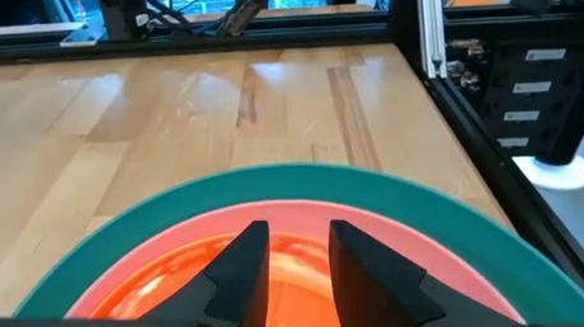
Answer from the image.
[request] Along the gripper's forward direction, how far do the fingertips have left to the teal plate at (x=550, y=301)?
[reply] 58 millimeters.
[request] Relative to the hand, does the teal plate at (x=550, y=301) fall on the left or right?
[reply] Right.
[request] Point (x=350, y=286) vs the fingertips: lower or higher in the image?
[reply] Lower.
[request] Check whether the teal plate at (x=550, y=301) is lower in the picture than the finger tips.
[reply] Yes.
